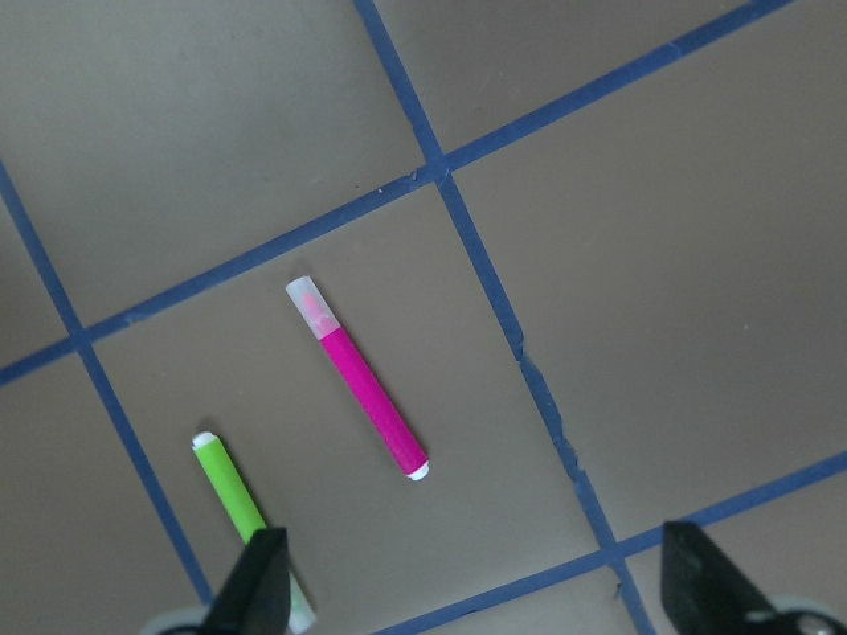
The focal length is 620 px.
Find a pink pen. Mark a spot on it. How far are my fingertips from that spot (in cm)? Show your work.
Where the fingertips would meet: at (471, 539), depth ≈ 16.0 cm
Pink pen: at (334, 338), depth ≈ 34.4 cm
Forward = object depth − fingertip depth = 34.4 − 16.0 = 18.4 cm
Right of the fingertips ≈ -6.3 cm
Down from the fingertips ≈ -4.6 cm
Distance = √(forward² + right² + down²) = √(18.4² + (-6.3)² + (-4.6)²) = 20.0 cm
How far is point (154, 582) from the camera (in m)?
0.386
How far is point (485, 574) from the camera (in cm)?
36.0
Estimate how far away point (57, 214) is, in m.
0.367
